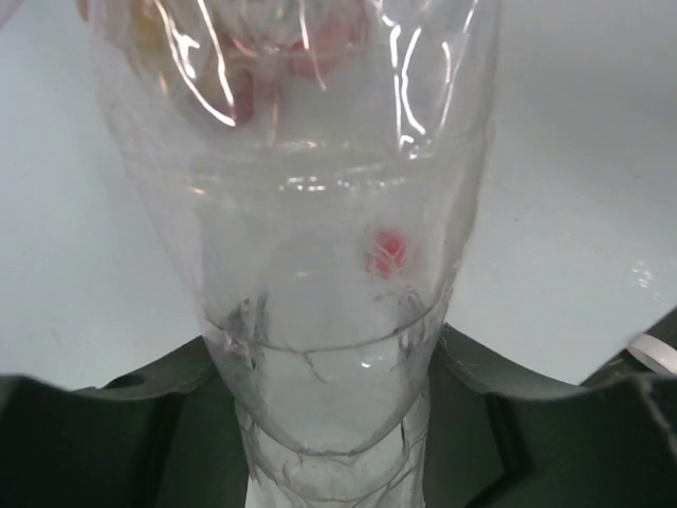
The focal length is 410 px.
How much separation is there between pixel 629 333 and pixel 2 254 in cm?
58.5

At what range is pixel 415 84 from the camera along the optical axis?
313 millimetres

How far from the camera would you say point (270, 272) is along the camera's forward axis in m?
0.33

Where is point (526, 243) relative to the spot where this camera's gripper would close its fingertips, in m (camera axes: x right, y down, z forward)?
(0.123, -0.026, 0.121)

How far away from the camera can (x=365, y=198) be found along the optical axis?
319mm

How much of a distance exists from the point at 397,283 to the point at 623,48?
0.21 meters

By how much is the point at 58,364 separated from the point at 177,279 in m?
0.16

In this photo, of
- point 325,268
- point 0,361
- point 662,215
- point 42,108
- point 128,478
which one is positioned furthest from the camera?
point 42,108

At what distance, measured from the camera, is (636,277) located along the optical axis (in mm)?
247

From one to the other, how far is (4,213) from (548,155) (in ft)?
1.80

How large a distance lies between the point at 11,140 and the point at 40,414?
580 millimetres

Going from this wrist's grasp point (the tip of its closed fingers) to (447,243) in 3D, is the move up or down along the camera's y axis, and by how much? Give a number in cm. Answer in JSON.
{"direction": "up", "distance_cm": 2.7}

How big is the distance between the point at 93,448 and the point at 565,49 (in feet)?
1.10

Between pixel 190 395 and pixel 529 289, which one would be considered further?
pixel 529 289

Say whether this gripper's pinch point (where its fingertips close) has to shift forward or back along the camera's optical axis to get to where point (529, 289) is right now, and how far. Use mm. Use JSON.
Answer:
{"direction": "forward", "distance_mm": 116}

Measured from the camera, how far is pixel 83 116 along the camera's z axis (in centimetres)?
43.8

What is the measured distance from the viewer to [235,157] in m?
0.36

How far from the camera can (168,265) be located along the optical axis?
36.9 centimetres

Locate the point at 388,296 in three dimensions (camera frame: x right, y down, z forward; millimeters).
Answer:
(34, 29, 298)

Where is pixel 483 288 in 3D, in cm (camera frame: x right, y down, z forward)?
(9.4, 2.1, 27.5)

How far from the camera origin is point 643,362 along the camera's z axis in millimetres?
237

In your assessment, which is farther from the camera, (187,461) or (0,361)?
(0,361)

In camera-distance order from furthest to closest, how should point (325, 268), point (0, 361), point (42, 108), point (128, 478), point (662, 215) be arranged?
1. point (42, 108)
2. point (0, 361)
3. point (325, 268)
4. point (662, 215)
5. point (128, 478)

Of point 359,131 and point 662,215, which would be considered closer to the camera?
point 662,215

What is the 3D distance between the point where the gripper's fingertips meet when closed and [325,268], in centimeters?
17.1

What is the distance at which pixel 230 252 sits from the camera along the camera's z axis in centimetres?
34.7

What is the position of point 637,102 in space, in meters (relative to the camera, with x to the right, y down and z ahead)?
(0.187, -0.098, 0.259)
